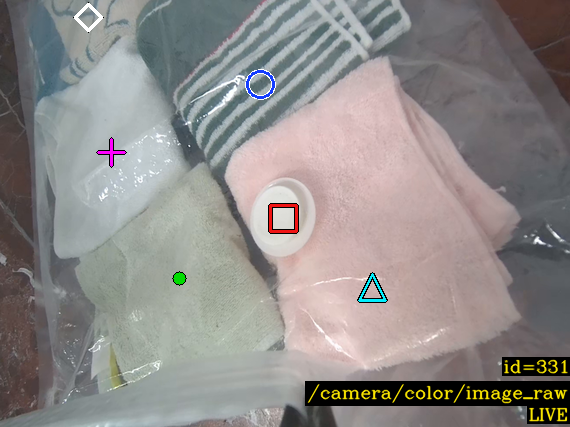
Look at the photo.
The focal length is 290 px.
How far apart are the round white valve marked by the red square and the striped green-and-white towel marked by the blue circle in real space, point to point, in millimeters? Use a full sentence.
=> The striped green-and-white towel marked by the blue circle lies at a distance from the round white valve marked by the red square of about 109 mm.
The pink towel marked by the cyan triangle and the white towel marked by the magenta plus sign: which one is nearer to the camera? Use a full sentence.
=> In the comparison between the pink towel marked by the cyan triangle and the white towel marked by the magenta plus sign, the closer to the camera is the pink towel.
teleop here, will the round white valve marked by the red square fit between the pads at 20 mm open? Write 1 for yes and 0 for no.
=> 0
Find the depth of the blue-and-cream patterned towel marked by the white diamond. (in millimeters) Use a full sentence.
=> In camera coordinates, the blue-and-cream patterned towel marked by the white diamond has a depth of 319 mm.
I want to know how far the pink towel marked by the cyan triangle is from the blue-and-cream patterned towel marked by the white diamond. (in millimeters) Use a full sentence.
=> The distance separating the pink towel marked by the cyan triangle and the blue-and-cream patterned towel marked by the white diamond is roughly 403 mm.
